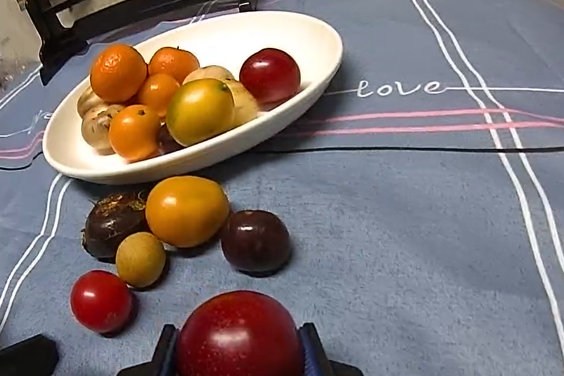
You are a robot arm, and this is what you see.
Operator: Compared with the dark brown fruit near column 113, row 225, is the dark red plum near column 239, row 353 down or up in the picture?
Robot: down
Operator: Taking the orange fruit near column 186, row 210 as the starting point, is the dark red plum near column 239, row 353 up or down in the frame?
Robot: down
Operator: To place the dark purple plum near column 254, row 242 at the red tomato near column 101, row 301, which direction across the image would it travel, left or right?
Robot: left
Operator: In relation to the dark brown fruit near column 113, row 225, is the dark purple plum near column 254, row 242 right or left in the image?
Robot: right
Operator: Answer farther or closer: relative to the camera, which way must the dark purple plum near column 254, row 242 move to reach the dark red plum near column 239, row 353?
Robot: closer
Operator: To get the dark red plum near column 239, row 353 over to the small yellow fruit near column 140, row 259, would it have to go right or left in the image?
Robot: left
Operator: Thinking about the dark red plum near column 239, row 353, would the orange fruit near column 186, row 210 need to go farther away from the camera or closer to the camera to end up in the same spot?
Robot: closer
Operator: For a robot that picked up the red tomato near column 101, row 301, which way would it carry it to reach the orange fruit near column 186, row 210, left or right in the frame?
Robot: right
